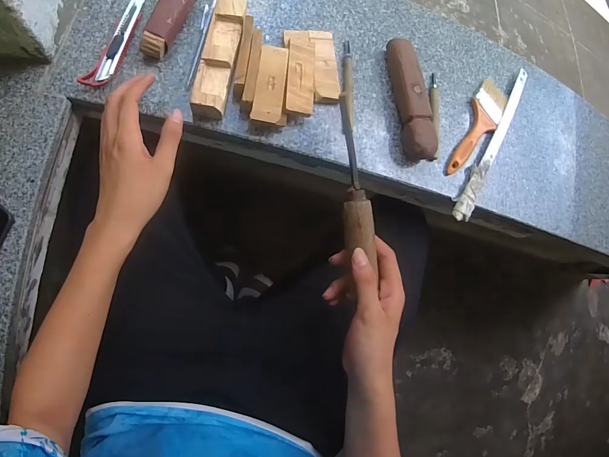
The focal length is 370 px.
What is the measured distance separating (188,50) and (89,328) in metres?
0.343

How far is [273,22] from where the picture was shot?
0.435 m

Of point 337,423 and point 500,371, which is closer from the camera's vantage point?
point 337,423

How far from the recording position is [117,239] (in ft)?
1.051

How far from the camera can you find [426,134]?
42.4cm

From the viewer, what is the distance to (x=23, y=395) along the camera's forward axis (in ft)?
0.823

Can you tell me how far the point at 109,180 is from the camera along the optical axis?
31.5 cm

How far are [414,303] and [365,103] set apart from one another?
83.9 cm

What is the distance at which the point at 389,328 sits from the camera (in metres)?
0.357

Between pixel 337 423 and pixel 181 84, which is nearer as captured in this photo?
pixel 181 84

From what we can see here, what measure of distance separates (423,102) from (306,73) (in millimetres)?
151

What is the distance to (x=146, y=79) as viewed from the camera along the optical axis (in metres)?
0.335

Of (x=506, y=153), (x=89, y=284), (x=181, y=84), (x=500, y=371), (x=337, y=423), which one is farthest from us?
(x=500, y=371)

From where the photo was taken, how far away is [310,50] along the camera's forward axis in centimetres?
41.8

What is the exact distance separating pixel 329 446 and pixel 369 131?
40.7 cm

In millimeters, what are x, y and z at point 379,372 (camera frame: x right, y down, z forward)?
(80, 147, 356)

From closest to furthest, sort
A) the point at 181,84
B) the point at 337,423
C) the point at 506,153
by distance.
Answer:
1. the point at 181,84
2. the point at 337,423
3. the point at 506,153

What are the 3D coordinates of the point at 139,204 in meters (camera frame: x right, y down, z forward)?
(-0.156, -0.021, 0.328)

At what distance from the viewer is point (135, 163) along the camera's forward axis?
1.045 feet

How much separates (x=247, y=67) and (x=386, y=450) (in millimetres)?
463

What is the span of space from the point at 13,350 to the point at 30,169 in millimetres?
236

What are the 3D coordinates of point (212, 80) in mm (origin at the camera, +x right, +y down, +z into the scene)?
(-100, -165, 384)
